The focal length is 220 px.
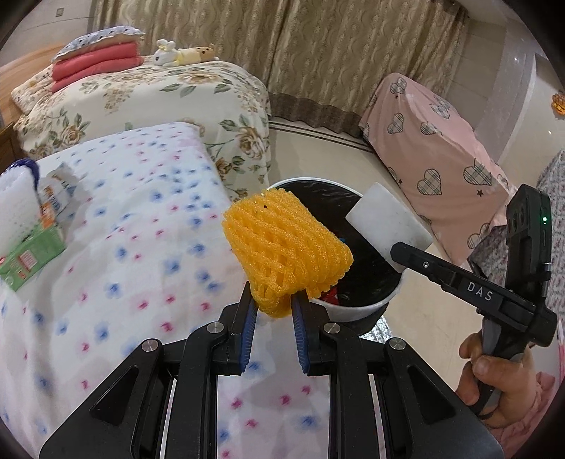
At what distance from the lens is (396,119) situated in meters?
1.339

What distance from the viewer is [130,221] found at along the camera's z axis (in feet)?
0.556

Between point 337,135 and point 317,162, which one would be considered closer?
point 317,162

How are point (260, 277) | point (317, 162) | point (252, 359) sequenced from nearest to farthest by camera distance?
point (260, 277)
point (252, 359)
point (317, 162)

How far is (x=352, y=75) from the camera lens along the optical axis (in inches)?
57.52

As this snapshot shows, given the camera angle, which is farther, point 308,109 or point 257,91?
point 308,109

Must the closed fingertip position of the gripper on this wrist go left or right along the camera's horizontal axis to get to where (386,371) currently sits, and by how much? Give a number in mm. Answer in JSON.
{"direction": "right", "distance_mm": 41}

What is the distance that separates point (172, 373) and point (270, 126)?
1.786 meters

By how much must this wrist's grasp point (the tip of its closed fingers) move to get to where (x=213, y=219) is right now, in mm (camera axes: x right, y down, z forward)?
(-53, -46, 60)

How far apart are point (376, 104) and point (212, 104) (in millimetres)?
1594

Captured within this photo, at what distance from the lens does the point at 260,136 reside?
0.763 metres

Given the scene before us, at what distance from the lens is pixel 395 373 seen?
0.163 feet

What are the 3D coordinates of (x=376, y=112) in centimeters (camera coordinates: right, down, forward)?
(92.0, -105.2, 155.3)

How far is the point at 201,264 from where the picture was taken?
16.0 cm

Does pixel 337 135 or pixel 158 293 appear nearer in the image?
pixel 158 293

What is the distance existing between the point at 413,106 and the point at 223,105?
56.36 inches

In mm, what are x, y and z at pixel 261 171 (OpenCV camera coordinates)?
(-40, -231, 808)

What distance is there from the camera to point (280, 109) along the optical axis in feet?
5.689

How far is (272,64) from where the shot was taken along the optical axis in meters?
1.404

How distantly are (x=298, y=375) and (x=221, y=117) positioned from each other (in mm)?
791

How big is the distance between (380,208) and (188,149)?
0.239 metres

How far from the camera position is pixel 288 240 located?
0.105m

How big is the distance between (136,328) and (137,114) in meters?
0.847

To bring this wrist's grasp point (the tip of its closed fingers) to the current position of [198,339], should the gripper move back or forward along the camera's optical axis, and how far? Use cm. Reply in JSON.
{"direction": "back", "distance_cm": 6.3}

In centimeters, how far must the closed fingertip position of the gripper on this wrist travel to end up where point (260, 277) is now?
3.5

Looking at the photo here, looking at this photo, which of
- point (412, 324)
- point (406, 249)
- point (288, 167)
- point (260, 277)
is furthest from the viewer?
point (288, 167)

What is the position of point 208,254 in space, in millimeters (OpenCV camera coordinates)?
(-51, 18, 168)
